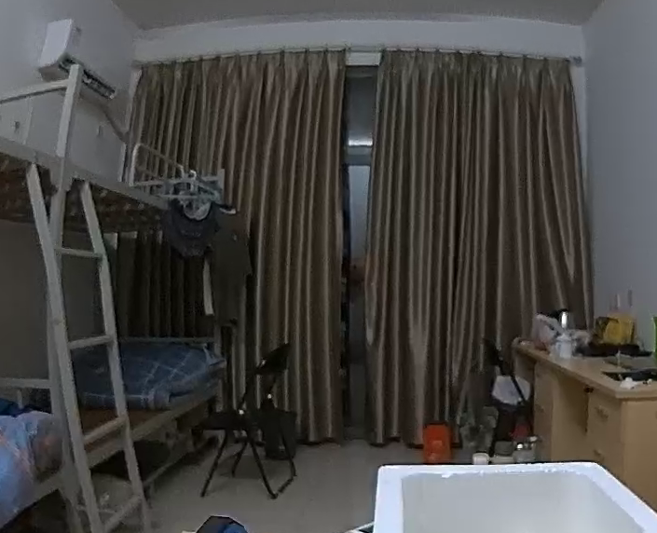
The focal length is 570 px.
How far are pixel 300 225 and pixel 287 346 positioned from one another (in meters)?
1.16

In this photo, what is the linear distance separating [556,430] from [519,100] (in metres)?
2.39

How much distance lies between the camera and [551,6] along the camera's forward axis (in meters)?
3.59

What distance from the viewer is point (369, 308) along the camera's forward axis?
376.6 centimetres

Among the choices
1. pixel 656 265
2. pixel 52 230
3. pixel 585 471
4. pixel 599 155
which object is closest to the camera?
pixel 585 471

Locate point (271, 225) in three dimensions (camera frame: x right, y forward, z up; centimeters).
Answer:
(-39.3, 391.1, 27.7)

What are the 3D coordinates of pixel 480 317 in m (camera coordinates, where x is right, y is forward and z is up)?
(0.992, 3.657, -0.330)

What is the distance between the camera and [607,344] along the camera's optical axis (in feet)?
8.86

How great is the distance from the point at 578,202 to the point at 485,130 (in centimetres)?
81.2

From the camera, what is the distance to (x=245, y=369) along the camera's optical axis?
12.650 ft

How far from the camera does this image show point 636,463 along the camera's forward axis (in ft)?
5.11

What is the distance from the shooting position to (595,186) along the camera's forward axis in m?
3.52

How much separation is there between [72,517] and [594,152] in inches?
143.20

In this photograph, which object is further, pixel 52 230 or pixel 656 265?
pixel 656 265

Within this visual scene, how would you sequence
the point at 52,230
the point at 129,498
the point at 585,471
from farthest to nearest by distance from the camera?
the point at 129,498 → the point at 52,230 → the point at 585,471

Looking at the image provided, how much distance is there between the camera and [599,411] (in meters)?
1.81

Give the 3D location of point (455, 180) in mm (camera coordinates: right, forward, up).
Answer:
(828, 3768, 586)

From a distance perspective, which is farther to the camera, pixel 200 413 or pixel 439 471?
pixel 200 413

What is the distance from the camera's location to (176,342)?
3689mm

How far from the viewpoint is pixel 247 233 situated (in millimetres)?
3920

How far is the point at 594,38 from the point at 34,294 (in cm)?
395.6

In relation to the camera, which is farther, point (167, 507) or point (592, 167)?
point (592, 167)

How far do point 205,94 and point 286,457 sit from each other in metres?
2.57
